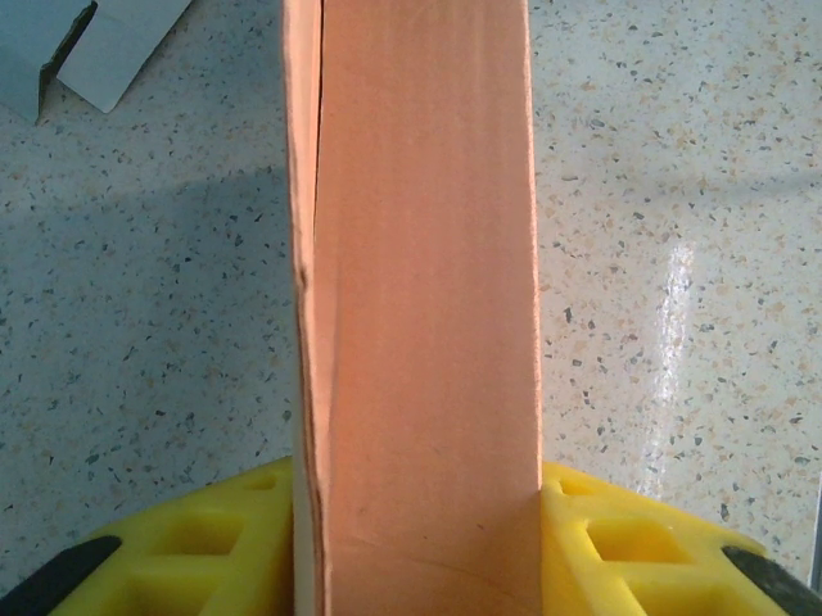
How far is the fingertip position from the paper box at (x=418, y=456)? approx 24 millimetres
